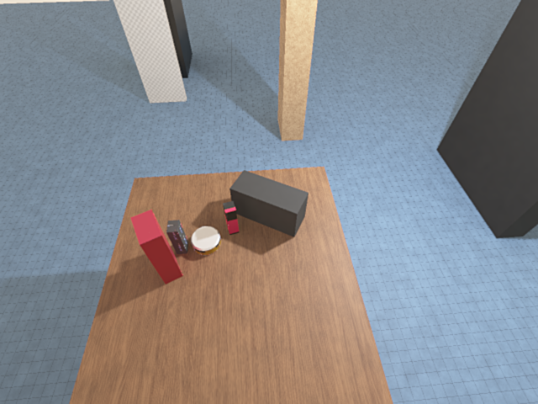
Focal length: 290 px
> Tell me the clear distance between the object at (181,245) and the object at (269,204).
About 6.7 inches
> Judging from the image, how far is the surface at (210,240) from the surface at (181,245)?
About 3.3 inches
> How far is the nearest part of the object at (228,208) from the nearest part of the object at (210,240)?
About 1.2 inches
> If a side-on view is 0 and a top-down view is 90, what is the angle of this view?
About 51 degrees
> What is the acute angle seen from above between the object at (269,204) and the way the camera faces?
About 64 degrees
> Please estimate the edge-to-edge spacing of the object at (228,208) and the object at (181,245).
About 4.9 inches
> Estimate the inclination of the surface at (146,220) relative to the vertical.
About 90 degrees
